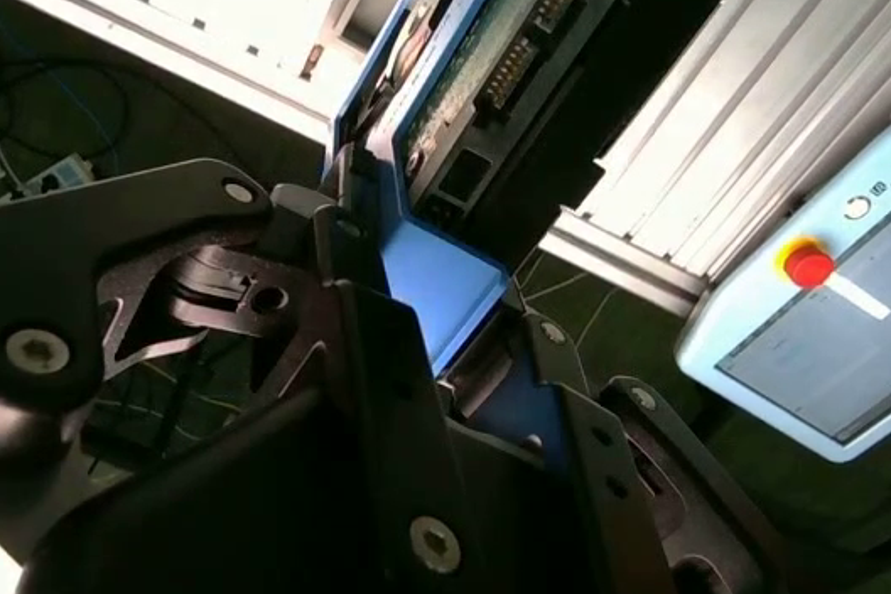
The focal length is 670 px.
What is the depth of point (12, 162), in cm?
138.7
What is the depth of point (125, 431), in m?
1.699
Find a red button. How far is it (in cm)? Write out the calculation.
Location: (809, 264)
Edge pixels: (791, 252), (825, 280)
Apparent size = √((825 - 791)² + (280 - 252)²) = 44 px
True size ≈ 3.0 cm
Depth = focal length × true size / apparent size = 670 × 3.0 / 44 = 45.7 cm
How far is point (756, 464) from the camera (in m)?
1.722
